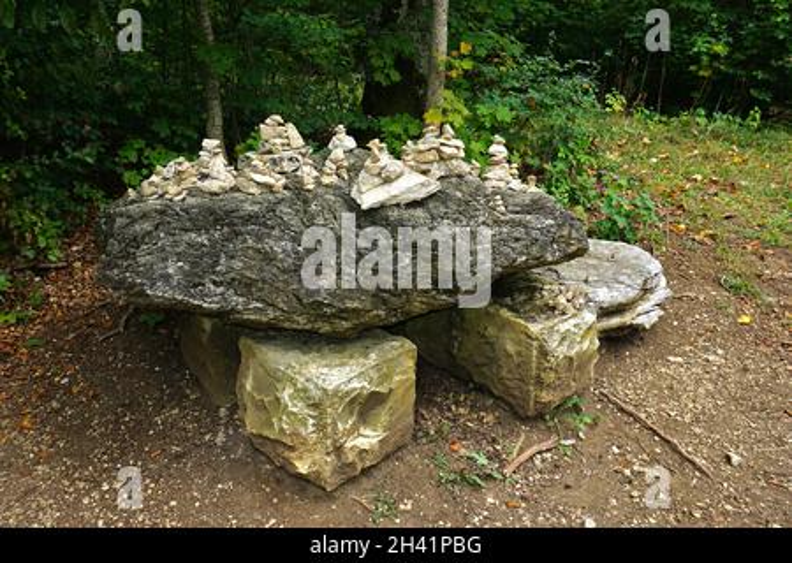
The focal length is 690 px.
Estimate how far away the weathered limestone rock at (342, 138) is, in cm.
408.8
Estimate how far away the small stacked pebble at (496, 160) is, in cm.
404.7
